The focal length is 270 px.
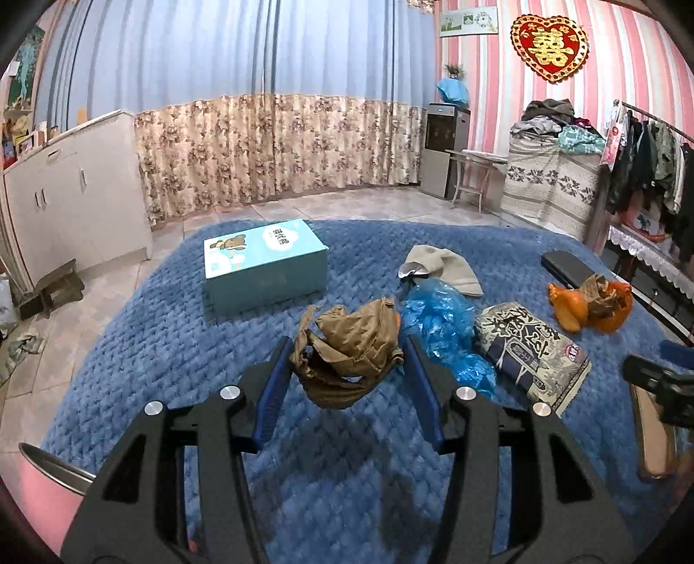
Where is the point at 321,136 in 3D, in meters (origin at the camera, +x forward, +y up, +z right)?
(2.207, 1.274, -0.234)

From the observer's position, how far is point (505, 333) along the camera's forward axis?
0.179 metres

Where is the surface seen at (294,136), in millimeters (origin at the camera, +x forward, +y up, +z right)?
(2086, 1214, -458)

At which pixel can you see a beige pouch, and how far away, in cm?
[443,265], 26.3 cm

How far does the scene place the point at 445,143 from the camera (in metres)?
2.404

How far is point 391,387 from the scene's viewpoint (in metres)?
0.169

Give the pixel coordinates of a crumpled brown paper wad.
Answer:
(351, 343)

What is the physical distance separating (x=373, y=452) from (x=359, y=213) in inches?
79.11

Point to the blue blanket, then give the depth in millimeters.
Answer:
(174, 347), 179 millimeters

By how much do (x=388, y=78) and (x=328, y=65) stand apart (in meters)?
0.669

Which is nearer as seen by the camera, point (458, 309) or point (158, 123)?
point (458, 309)

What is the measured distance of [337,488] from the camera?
10.9 centimetres

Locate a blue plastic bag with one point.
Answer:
(438,321)

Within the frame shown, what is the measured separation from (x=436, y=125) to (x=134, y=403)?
3025 millimetres

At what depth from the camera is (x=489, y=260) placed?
1.038 feet

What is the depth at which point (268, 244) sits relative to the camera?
0.781 feet

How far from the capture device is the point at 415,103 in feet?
7.928

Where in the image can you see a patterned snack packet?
[529,347]

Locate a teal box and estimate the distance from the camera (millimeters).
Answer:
(265,260), 216 millimeters

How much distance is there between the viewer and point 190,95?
142.2 centimetres

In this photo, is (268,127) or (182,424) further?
(268,127)

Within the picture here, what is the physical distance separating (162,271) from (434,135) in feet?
9.488

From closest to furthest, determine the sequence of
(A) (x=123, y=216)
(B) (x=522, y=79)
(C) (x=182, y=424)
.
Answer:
(C) (x=182, y=424) → (A) (x=123, y=216) → (B) (x=522, y=79)
